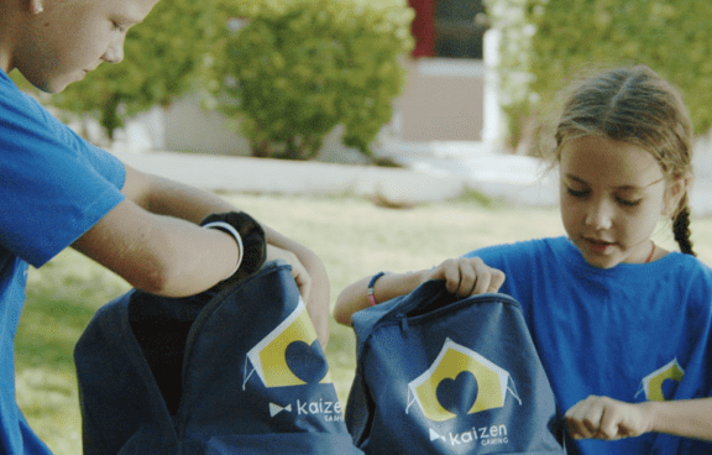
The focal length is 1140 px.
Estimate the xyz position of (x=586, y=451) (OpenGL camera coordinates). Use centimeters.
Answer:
(45, -44, -224)

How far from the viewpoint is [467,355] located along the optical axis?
82.7 inches

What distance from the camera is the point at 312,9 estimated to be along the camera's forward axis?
9065 millimetres

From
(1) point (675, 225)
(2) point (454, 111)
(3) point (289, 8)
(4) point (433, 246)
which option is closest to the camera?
(1) point (675, 225)

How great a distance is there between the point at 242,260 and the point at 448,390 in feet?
1.64

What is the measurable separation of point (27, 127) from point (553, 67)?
900 centimetres

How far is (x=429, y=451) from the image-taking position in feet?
6.67

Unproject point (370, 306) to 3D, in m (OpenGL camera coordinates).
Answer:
(0.03, -0.17, -2.41)

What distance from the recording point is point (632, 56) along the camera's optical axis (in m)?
10.3

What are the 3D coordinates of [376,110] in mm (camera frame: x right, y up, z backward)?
(169, 964, -9430)

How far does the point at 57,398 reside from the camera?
4.35 meters

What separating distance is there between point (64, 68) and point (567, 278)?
1.11 meters

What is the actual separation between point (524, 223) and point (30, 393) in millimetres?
4582

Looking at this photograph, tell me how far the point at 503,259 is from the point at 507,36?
8166 millimetres

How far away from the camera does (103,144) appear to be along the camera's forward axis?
29.2 feet

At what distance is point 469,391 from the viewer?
2.08 metres

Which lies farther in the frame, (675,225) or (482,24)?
(482,24)

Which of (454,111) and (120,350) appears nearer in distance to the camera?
(120,350)

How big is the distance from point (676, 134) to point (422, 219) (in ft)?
18.6

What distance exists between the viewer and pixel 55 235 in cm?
157

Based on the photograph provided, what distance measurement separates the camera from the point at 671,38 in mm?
10484

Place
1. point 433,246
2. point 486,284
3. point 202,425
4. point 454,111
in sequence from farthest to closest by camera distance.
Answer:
point 454,111
point 433,246
point 486,284
point 202,425
